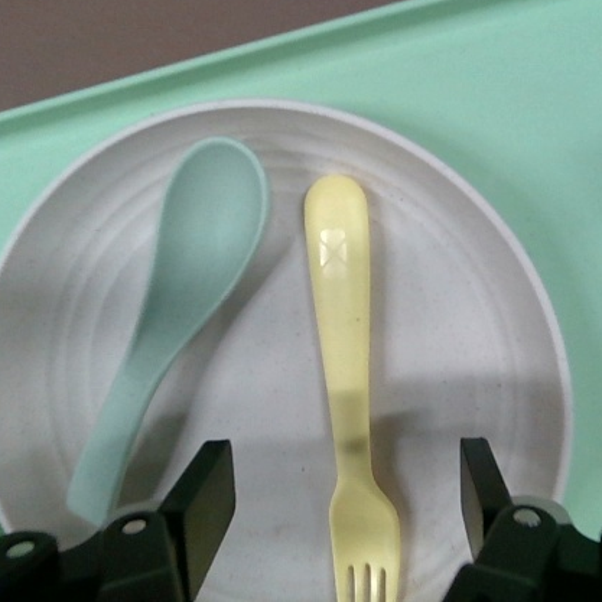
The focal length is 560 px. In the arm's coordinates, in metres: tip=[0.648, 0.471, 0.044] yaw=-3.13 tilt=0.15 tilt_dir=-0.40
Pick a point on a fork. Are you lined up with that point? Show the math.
Fork: at (361, 514)
Going straight down, the gripper lands at: (358, 435)
Error right in the image ≈ 0.001 m
Error up in the image ≈ -0.028 m
Image right, in the arm's axes = (cos(yaw), sin(yaw)) = (cos(-3.13), sin(-3.13)) = (-1.000, -0.012)
Image up, in the arm's axes = (-sin(yaw), cos(yaw)) = (0.012, -1.000)
Move = error right · image right + error up · image up = 0.001 · (-1.000, -0.012) + (-0.028) · (0.012, -1.000) = (-0.001, 0.028) m
Target = tip + move = (0.648, 0.471) + (-0.001, 0.028) = (0.647, 0.499) m
Distance to move = √((-0.001)² + 0.028²) = 0.028 m
Lined up (within 0.02 m)? 0.028 ≥ 0.02, so no
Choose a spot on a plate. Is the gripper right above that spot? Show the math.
Plate: at (468, 357)
Going straight down, the gripper lands at: (358, 435)
Error right in the image ≈ 0.036 m
Error up in the image ≈ 0.023 m
Image right, in the arm's axes = (cos(yaw), sin(yaw)) = (cos(-3.13), sin(-3.13)) = (-1.000, -0.012)
Image up, in the arm's axes = (-sin(yaw), cos(yaw)) = (0.012, -1.000)
Move = error right · image right + error up · image up = 0.036 · (-1.000, -0.012) + 0.023 · (0.012, -1.000) = (-0.036, -0.023) m
Target = tip + move = (0.648, 0.471) + (-0.036, -0.023) = (0.612, 0.448) m
Distance to move = √((-0.036)² + (-0.023)²) = 0.043 m
Lined up (within 0.02 m)? 0.043 ≥ 0.02, so no
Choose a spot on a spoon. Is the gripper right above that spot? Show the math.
Spoon: at (217, 197)
Going straight down, the gripper lands at: (358, 435)
Error right in the image ≈ -0.046 m
Error up in the image ≈ 0.079 m
Image right, in the arm's axes = (cos(yaw), sin(yaw)) = (cos(-3.13), sin(-3.13)) = (-1.000, -0.012)
Image up, in the arm's axes = (-sin(yaw), cos(yaw)) = (0.012, -1.000)
Move = error right · image right + error up · image up = -0.046 · (-1.000, -0.012) + 0.079 · (0.012, -1.000) = (0.047, -0.078) m
Target = tip + move = (0.648, 0.471) + (0.047, -0.078) = (0.695, 0.393) m
Distance to move = √(0.047² + (-0.078)²) = 0.091 m
Lined up (within 0.02 m)? 0.091 ≥ 0.02, so no
